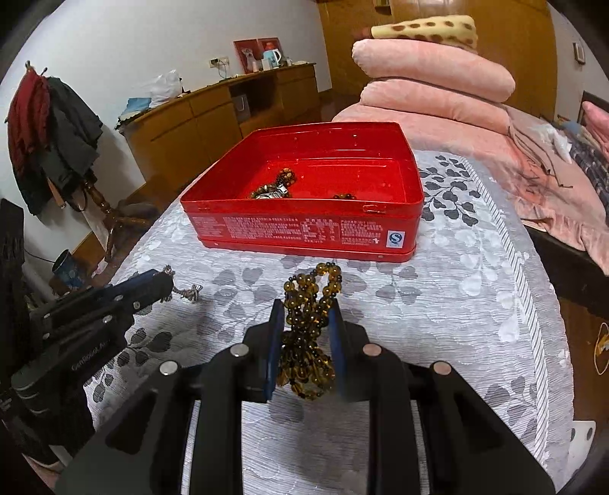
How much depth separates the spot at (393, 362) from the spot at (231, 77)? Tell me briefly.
Roughly 159.1 cm farther from the camera.

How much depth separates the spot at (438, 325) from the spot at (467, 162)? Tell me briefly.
Roughly 17.0 cm farther from the camera.

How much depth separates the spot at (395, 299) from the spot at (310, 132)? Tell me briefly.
Roughly 16.9 cm farther from the camera.

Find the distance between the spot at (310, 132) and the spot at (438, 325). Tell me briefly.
Estimated: 33.6 cm.

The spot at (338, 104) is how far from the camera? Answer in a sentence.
The depth is 267.4 cm.

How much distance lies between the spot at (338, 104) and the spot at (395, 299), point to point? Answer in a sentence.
They're about 320.1 cm apart.

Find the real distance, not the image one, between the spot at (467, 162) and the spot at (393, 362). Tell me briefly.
Roughly 42.1 cm.

